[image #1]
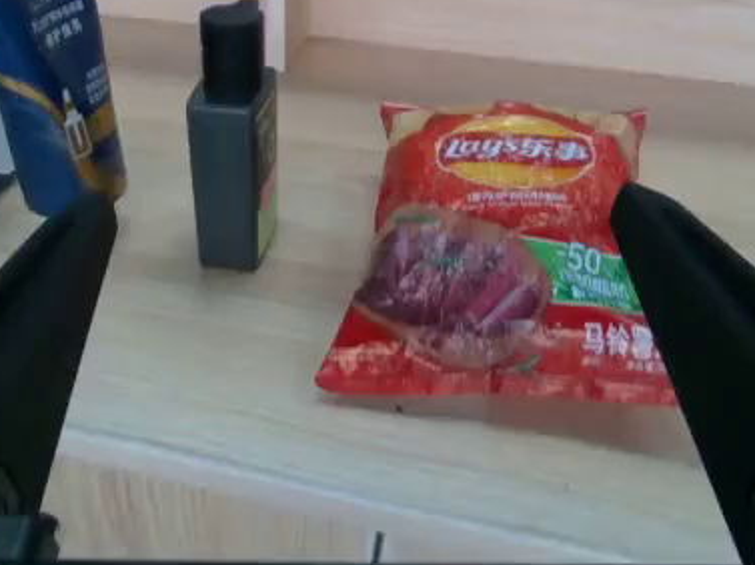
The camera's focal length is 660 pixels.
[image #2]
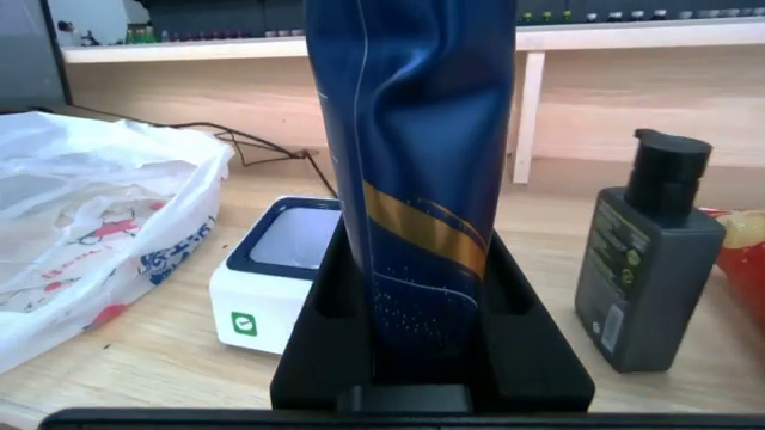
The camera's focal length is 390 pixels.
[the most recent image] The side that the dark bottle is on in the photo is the right.
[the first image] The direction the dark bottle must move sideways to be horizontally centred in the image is right.
